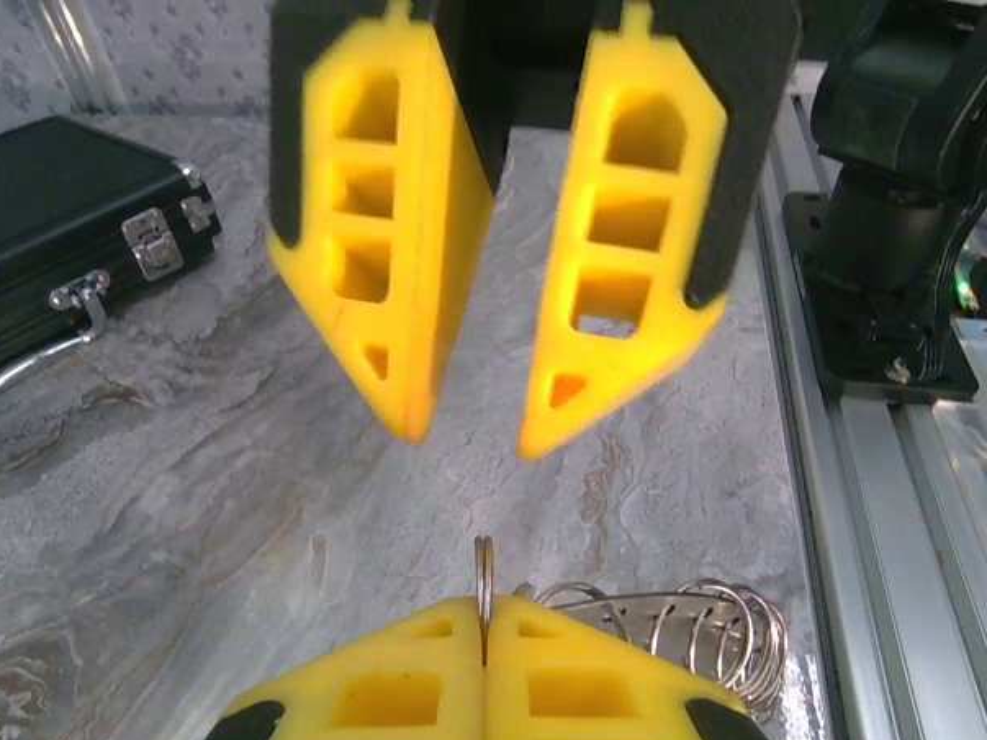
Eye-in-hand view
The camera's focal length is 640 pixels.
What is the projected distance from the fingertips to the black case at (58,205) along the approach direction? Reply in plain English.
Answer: Roughly 321 mm ahead of the tips.
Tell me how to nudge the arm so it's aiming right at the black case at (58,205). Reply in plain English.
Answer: 253 mm to the left and 9 mm up, then it's aligned.
